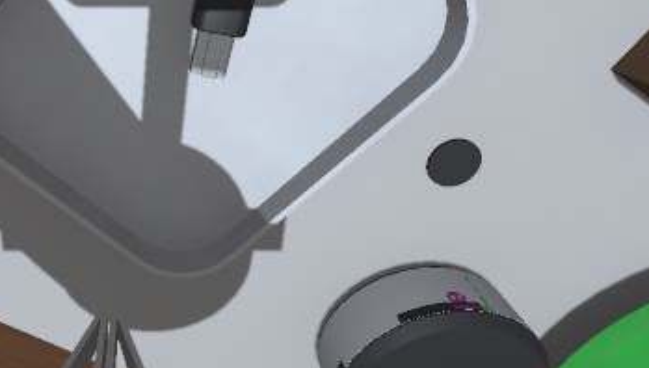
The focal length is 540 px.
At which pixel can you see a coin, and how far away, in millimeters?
(454, 162), 232 millimeters

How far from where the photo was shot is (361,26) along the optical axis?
7.55 inches

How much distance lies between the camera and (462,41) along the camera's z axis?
192mm

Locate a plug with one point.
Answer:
[222,8]

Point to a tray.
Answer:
(127, 38)

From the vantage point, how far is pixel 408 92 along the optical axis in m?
0.201

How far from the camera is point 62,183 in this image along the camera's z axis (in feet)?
0.605

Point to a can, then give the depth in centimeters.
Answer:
(430, 365), 23.5 centimeters
